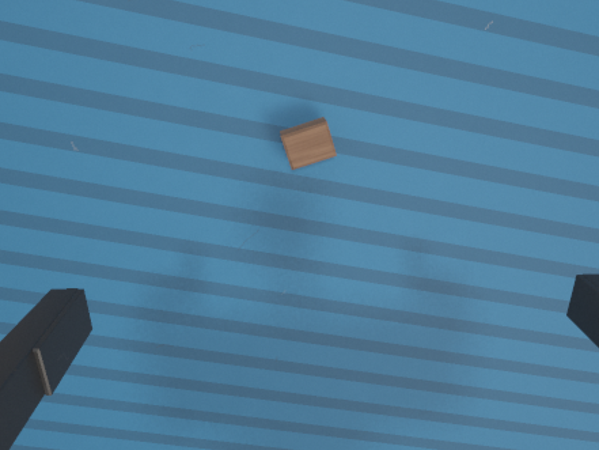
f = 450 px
Input: Depth comparison between point (95,337) and the block near (307,143): which is farther?
Output: Point (95,337).
Input: From where this photo was taken, how far away is point (386,303)? A rough figure will do.
Output: 29 cm.
Input: Can you tell how far point (23,186) is from the camera? A rough figure will do.
Output: 25 cm.
